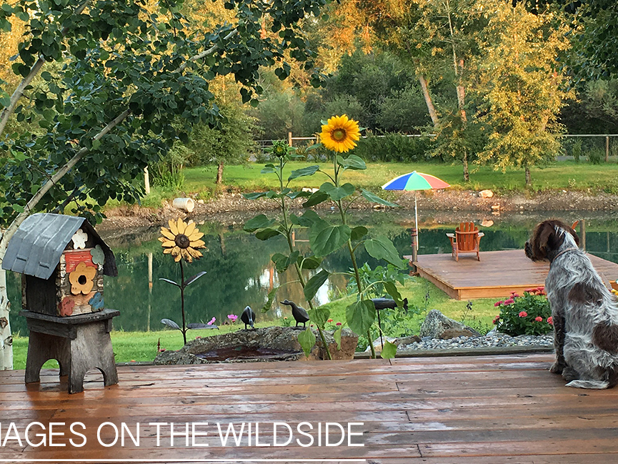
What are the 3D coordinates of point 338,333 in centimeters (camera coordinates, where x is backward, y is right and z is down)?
(-376, 15, 53)

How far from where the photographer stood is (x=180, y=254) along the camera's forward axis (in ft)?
14.2

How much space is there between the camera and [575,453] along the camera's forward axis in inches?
88.2

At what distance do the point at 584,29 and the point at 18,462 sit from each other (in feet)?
24.1

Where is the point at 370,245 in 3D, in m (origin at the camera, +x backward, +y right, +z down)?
(-3.27, 0.28, 0.06)

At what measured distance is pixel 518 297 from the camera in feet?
22.5

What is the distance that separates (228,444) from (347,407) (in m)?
0.53

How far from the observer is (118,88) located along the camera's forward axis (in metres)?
3.67

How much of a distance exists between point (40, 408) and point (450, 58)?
21747 millimetres

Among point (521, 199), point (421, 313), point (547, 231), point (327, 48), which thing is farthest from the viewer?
point (327, 48)

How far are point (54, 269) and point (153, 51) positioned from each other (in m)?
1.50

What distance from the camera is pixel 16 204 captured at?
3.76m

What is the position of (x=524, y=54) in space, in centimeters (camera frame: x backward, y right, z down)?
(-1794, 540, -444)

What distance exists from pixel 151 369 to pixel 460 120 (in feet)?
60.0

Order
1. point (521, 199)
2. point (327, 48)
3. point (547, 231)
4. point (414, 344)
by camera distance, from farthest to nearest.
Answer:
point (327, 48) > point (521, 199) > point (414, 344) > point (547, 231)

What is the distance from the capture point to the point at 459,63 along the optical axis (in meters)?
22.6

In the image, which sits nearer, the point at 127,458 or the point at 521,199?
the point at 127,458

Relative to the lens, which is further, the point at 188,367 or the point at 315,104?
the point at 315,104

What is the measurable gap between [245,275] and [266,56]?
950cm

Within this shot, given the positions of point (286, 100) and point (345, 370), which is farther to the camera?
point (286, 100)

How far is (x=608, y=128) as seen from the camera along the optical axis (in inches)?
992

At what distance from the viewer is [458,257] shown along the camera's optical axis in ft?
39.6

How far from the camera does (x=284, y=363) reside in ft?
11.0
